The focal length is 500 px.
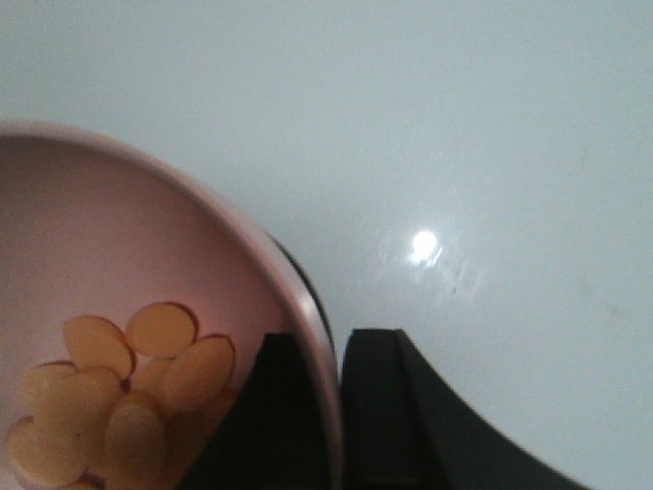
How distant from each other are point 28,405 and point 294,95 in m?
0.288

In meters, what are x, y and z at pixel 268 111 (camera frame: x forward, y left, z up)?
(0.377, 0.041, 0.091)

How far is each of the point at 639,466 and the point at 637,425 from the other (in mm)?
20

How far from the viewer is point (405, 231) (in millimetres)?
321

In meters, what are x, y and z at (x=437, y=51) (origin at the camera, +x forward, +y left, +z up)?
(0.392, -0.088, 0.141)

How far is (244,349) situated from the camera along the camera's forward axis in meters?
0.142

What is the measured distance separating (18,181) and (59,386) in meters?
0.064

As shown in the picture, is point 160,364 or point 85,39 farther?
point 85,39

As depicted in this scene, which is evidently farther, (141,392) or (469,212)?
(469,212)

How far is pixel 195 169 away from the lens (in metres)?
0.358

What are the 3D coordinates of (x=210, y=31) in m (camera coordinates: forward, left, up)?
(0.420, 0.094, 0.168)

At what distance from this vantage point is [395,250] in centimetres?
31.6

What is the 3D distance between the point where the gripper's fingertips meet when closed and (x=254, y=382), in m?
0.029

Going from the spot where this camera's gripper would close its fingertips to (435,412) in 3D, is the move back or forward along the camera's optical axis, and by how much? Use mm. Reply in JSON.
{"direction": "back", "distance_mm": 35}

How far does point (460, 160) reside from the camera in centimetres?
34.5

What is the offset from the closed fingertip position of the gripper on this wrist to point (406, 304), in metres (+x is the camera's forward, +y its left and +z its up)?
(0.181, -0.046, -0.010)

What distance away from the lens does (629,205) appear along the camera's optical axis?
0.319m

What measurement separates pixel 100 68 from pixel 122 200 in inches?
13.17

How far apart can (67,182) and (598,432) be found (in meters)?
0.269

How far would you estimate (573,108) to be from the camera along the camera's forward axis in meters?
0.357

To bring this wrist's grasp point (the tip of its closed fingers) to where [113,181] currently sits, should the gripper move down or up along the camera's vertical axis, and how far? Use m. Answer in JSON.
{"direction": "up", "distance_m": 0.045}

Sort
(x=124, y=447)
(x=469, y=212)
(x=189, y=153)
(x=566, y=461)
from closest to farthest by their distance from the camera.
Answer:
(x=124, y=447), (x=566, y=461), (x=469, y=212), (x=189, y=153)

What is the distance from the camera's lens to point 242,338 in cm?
14.1

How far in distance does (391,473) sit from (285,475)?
17 mm

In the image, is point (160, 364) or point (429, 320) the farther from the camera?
point (429, 320)

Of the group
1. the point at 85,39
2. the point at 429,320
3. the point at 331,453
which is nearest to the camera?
the point at 331,453

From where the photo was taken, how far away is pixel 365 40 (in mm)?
403
